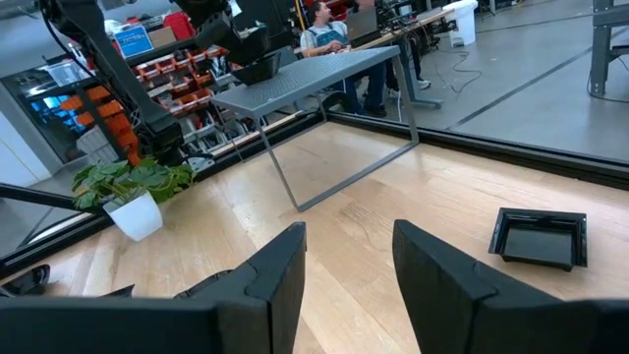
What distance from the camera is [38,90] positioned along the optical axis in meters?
3.67

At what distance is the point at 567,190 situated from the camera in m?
0.31

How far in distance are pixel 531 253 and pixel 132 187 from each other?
21.16 inches

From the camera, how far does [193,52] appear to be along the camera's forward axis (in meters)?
1.97

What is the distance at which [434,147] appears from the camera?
18.85 inches

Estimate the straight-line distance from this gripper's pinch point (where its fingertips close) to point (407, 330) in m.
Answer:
0.17

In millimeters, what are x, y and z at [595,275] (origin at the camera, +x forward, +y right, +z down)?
(228, 202, 70)

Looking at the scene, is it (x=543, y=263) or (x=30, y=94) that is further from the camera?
(x=30, y=94)

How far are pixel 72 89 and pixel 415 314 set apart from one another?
8.989ft

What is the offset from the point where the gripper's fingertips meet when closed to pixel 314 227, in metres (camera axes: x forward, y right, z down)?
(0.288, -0.013, 0.042)

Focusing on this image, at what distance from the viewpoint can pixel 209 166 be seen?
2.257 ft

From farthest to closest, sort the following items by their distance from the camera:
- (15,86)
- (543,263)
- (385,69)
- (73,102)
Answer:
(15,86), (385,69), (73,102), (543,263)

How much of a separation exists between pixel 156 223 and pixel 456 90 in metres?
2.97

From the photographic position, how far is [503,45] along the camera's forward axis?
3.65 m

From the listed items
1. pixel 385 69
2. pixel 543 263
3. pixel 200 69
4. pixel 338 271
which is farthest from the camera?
pixel 385 69

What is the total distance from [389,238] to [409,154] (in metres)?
0.19

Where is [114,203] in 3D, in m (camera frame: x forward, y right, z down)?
(0.509, -0.324, 0.039)

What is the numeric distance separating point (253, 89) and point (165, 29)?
1.73 meters

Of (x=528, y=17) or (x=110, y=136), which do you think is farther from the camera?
(x=528, y=17)

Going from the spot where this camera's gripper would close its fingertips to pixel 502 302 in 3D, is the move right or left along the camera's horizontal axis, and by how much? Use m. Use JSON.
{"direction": "right", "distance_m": 0.022}

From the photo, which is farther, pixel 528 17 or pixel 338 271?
pixel 528 17

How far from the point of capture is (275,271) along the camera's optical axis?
68mm

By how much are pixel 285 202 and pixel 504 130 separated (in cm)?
201.8

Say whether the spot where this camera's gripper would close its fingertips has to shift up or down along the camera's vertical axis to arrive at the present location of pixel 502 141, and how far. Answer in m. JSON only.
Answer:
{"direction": "up", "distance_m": 0.066}

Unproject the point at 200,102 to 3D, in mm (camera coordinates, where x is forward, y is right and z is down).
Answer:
(2036, -742, -487)

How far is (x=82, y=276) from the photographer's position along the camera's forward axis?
19.03 inches

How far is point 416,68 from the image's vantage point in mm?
3276
